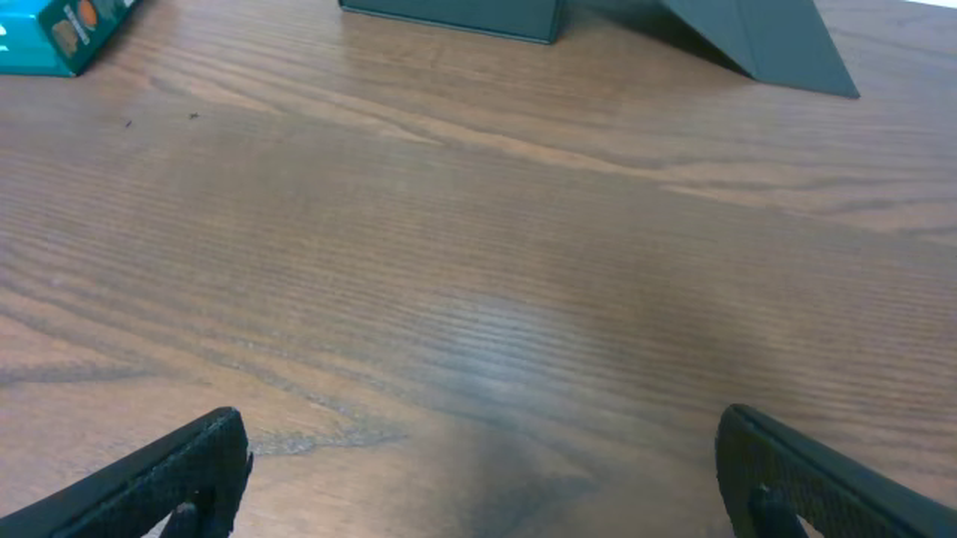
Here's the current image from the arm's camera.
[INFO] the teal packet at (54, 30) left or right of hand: left
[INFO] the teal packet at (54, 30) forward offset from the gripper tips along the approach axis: 25.9 cm
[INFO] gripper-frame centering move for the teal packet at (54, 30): 26.2 cm to the left / 8.1 cm up
